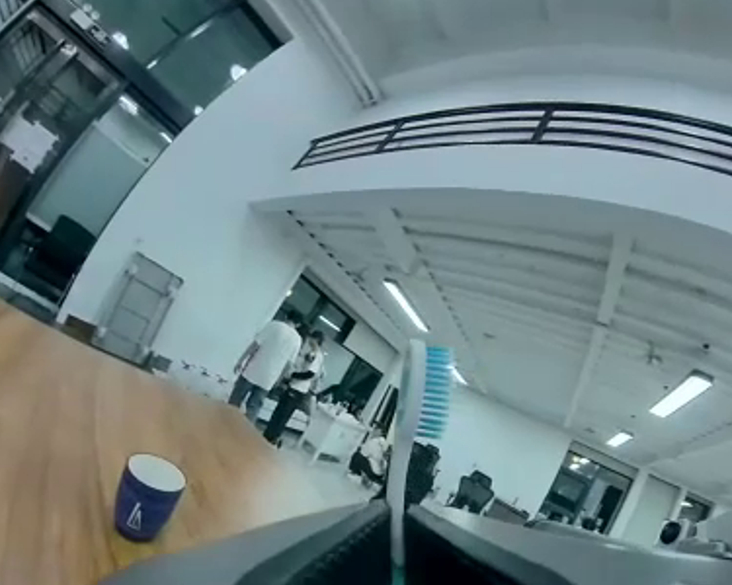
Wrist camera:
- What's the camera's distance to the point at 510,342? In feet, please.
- 12.6 feet
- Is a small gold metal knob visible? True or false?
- False
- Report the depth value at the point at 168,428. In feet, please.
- 1.9 feet
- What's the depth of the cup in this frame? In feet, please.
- 0.8 feet
